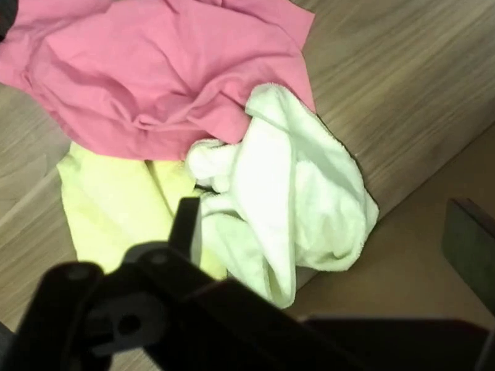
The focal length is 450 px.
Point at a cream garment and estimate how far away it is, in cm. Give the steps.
Pixel: (290, 211)
Opposite edges: (227, 144), (342, 270)
Apparent size = sqrt((342 - 227)^2 + (270 - 144)^2) = 171 px
Real size: about 17.3 cm
Distance from the camera = focal length * real size / apparent size = 450 * 17.3 / 171 = 45.5 cm
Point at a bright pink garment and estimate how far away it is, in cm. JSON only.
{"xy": [142, 66], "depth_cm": 42.6}
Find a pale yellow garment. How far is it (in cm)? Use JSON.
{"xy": [123, 192], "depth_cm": 44.1}
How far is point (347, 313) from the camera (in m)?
0.42
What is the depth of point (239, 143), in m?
0.44
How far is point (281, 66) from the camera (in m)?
0.45
